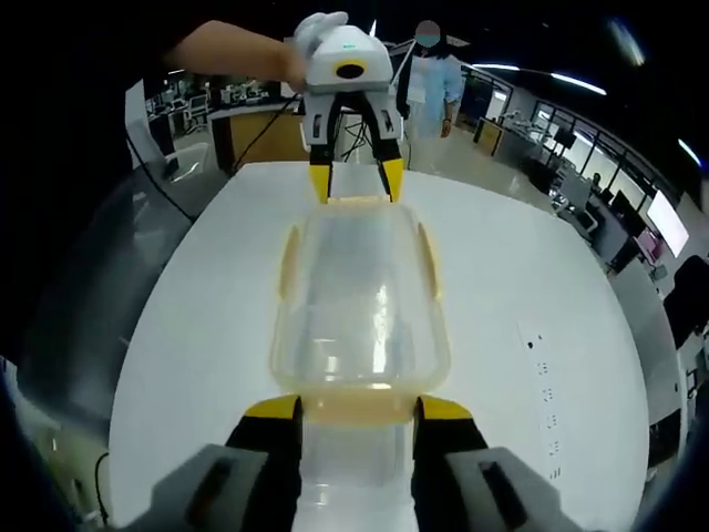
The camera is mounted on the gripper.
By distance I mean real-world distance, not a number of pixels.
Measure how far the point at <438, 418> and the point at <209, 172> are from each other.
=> 63.1 inches.
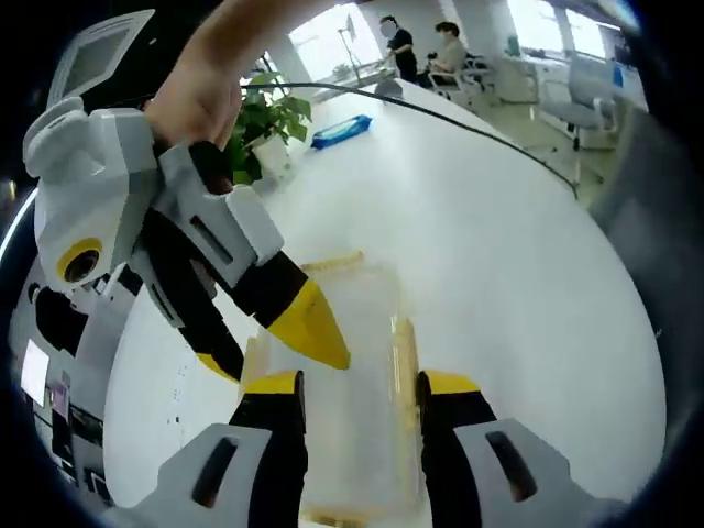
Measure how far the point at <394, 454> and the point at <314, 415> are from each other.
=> 3.1 inches.
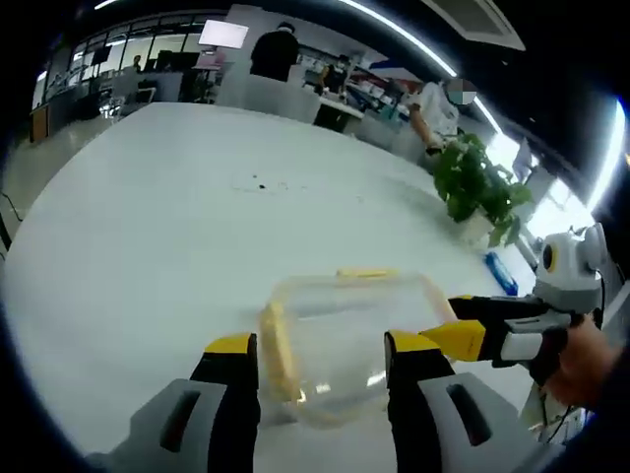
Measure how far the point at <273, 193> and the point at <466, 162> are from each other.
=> 19.7 inches.
